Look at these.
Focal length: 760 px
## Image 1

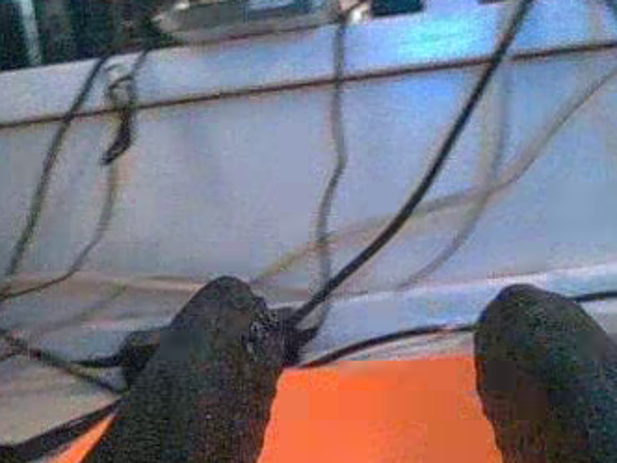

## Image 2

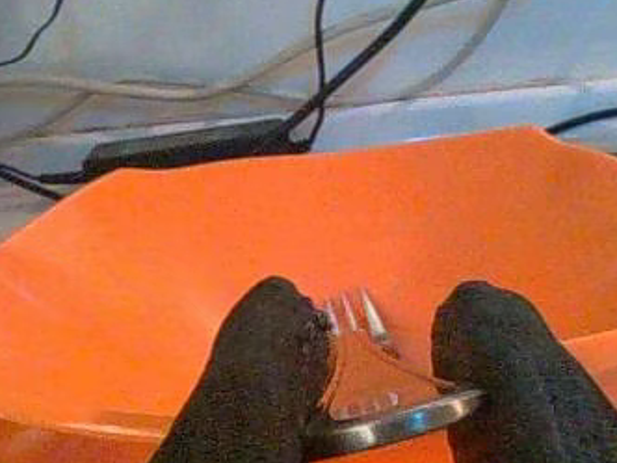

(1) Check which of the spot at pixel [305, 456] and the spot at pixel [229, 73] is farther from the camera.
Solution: the spot at pixel [229, 73]
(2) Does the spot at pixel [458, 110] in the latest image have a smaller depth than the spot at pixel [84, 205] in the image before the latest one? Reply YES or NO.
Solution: YES
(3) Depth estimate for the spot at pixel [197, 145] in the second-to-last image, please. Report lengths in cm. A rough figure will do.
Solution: 58 cm
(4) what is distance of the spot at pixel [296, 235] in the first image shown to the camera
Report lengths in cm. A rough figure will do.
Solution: 58 cm
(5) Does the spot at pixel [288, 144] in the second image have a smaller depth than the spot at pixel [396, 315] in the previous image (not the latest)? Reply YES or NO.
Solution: YES
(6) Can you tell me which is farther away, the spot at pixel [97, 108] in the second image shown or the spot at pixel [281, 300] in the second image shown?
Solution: the spot at pixel [97, 108] in the second image shown
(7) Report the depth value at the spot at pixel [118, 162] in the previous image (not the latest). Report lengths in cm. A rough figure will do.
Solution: 59 cm
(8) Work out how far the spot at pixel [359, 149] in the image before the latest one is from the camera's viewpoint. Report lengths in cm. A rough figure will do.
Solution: 57 cm
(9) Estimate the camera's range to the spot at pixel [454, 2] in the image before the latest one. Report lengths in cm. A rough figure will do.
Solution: 60 cm
